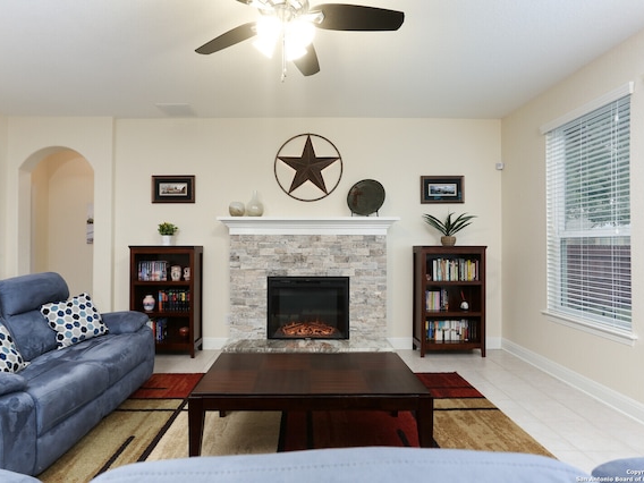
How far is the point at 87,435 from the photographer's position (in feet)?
7.58

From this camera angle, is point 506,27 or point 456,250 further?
point 456,250

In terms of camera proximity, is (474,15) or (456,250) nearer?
(474,15)

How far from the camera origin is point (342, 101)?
3933 mm

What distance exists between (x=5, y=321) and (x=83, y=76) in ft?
6.96

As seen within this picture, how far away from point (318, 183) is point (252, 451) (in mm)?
2989

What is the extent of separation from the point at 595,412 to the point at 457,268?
1.85 meters

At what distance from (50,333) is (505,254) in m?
4.53

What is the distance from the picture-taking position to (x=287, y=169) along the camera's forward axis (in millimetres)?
4459

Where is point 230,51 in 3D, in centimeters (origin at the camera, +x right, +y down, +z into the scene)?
(-70, -146, 289)

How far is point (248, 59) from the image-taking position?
303 centimetres

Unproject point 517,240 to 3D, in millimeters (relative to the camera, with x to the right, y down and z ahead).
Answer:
(2147, -7, 4229)

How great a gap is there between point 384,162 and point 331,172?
25.5 inches

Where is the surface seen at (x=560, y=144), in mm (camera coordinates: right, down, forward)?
(2211, -900, 3580)

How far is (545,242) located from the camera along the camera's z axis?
12.3 feet

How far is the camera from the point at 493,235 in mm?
4582

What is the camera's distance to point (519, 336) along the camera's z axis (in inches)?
165

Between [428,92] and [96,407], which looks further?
[428,92]

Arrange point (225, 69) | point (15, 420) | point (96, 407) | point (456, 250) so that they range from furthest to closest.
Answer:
point (456, 250) → point (225, 69) → point (96, 407) → point (15, 420)

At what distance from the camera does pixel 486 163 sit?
456cm

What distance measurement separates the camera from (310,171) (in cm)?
445

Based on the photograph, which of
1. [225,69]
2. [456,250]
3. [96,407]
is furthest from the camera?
[456,250]

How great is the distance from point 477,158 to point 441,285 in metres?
1.59
